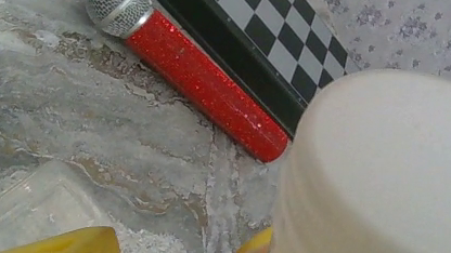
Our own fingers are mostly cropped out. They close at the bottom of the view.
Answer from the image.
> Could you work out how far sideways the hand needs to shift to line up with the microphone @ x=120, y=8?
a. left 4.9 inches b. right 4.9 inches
a
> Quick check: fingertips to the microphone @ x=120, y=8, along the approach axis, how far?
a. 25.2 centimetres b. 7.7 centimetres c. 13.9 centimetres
a
